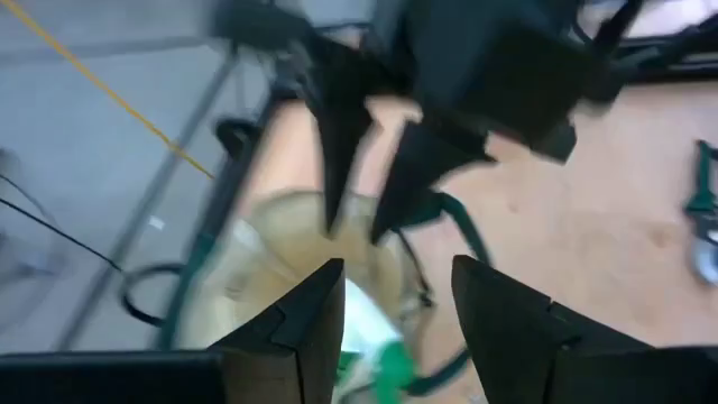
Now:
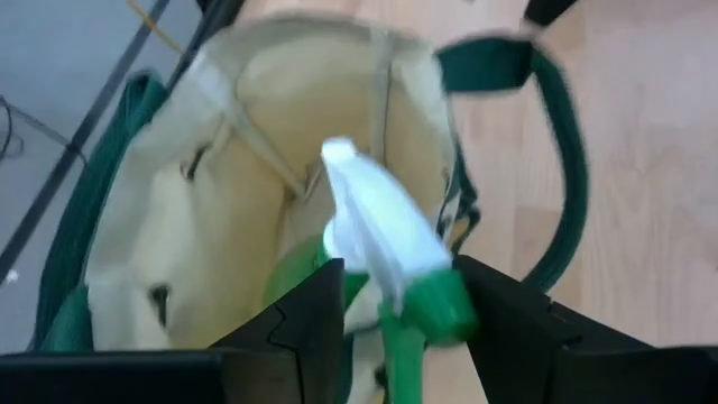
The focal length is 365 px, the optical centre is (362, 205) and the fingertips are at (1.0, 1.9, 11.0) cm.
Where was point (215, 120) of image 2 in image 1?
[250, 259]
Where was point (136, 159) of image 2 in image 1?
[198, 292]
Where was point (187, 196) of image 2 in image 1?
[234, 311]
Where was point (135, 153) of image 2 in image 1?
[196, 287]
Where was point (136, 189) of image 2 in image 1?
[199, 310]
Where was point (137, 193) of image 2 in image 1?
[200, 313]
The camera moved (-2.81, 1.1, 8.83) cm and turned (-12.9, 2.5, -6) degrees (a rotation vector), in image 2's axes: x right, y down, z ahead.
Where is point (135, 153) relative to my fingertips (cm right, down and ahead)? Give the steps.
Same point in image 1: (196, 287)
Lens distortion: small
With the camera's turn undone = (196, 287) rotated by (12.9, -2.5, 6) degrees = (176, 186)
Parallax in x = 176 - 135 = 41 px
Pixels from centre = 176 - 362 = -186 px
Depth = (focal length * move right - pixels from centre * move ahead) / parallax = (365 * (-2.81) - (-186) * 8.83) / 41 = (-1025.65 - (-1642.38)) / 41 = 616.73 / 41 = 15.0 cm
Right of the camera: about -9.5 cm
Down from the camera: about -2.2 cm
Offset = (right, down, depth) - fingertips = (-9.5, -2.2, 15.0) - (1.0, 1.9, 11.0) = (-10.5, -4.1, 4.0) cm
Would closing now pinch that exact spot? no
